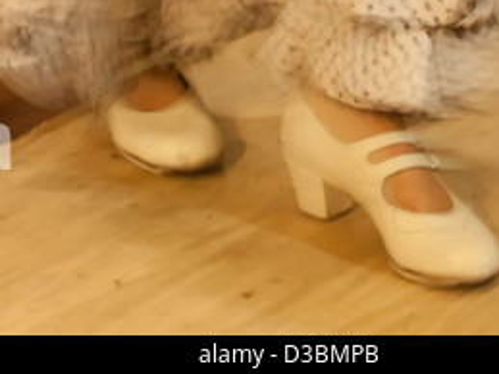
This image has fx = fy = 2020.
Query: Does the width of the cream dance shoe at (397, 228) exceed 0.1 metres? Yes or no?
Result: no
